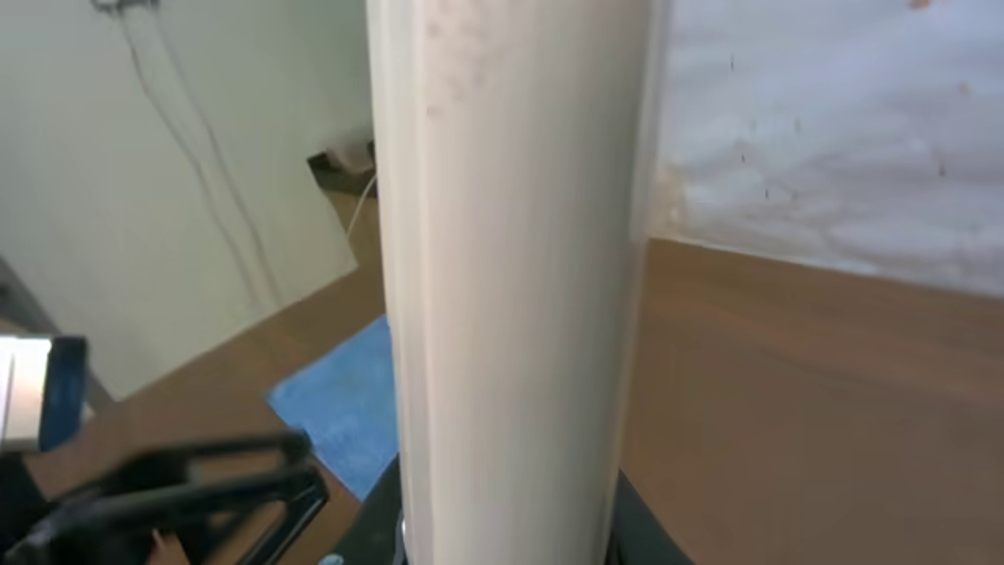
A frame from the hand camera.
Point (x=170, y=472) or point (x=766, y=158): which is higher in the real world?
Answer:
point (x=170, y=472)
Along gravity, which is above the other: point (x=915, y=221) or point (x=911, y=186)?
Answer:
point (x=911, y=186)
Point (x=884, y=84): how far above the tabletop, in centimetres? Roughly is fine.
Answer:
18
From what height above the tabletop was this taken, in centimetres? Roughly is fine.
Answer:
34
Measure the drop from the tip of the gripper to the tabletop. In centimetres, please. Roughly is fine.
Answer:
27
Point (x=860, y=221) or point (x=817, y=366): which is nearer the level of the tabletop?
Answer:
point (x=817, y=366)
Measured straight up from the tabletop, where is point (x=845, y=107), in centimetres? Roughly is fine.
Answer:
16
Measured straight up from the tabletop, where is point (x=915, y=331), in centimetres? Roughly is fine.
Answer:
0
